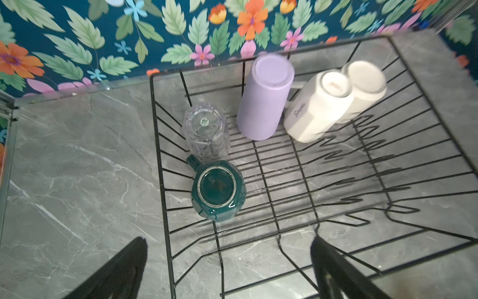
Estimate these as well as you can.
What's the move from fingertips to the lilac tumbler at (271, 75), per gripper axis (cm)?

5.4 to the right, 7.1 up and 18.1 forward

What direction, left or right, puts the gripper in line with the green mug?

left

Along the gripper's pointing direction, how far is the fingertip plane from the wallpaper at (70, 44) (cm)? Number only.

30.8

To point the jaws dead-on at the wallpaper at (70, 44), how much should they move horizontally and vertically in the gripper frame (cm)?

30.6 to the left and 11.5 up

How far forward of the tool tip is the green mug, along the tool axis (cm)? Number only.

8.7

